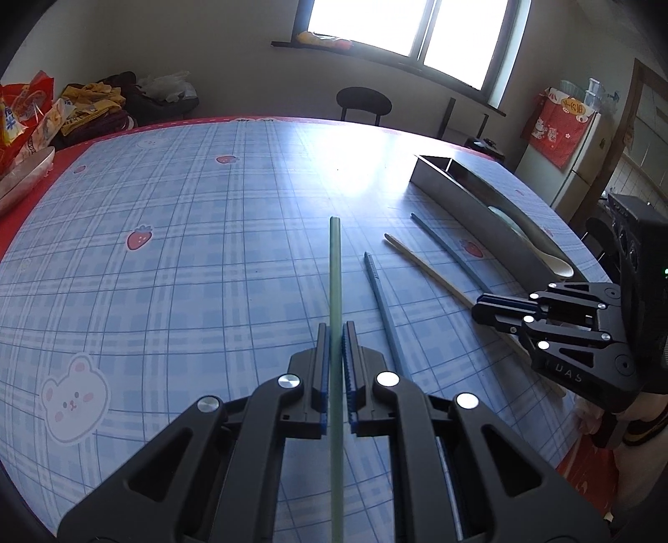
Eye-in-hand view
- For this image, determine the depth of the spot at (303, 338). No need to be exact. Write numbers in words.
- Fifteen centimetres.
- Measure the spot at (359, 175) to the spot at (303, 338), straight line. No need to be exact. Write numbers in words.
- Twenty-three centimetres.
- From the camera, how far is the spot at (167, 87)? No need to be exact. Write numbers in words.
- Sixty centimetres.
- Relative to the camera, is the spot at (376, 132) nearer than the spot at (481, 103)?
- Yep.
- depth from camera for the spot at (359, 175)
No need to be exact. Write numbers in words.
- Thirty-one centimetres.
